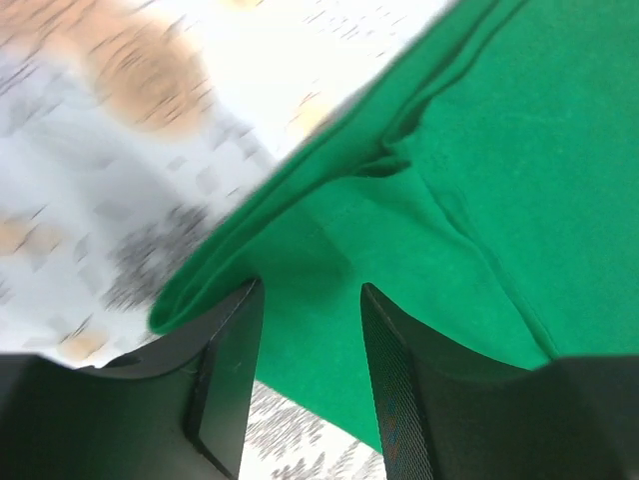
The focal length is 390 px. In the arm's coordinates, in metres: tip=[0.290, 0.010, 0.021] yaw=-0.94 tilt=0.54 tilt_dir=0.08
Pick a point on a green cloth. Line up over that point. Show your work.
Green cloth: at (473, 190)
Where the gripper would land: (302, 280)
Error right in the image ~ 0.070 m
Error up in the image ~ 0.033 m
Image right, in the arm's axes = (cos(yaw), sin(yaw)) = (cos(-0.94), sin(-0.94)) = (0.590, -0.808)
Image up, in the arm's axes = (-sin(yaw), cos(yaw)) = (0.808, 0.590)
Move = error right * image right + error up * image up = 0.070 * (0.590, -0.808) + 0.033 * (0.808, 0.590) = (0.068, -0.037) m
Goal = tip + move = (0.290, 0.010) + (0.068, -0.037) = (0.358, -0.027) m
Distance to move = sqrt(0.068**2 + (-0.037)**2) = 0.077 m
Lined up before moving (within 0.02 m)? 0.077 >= 0.02, so no
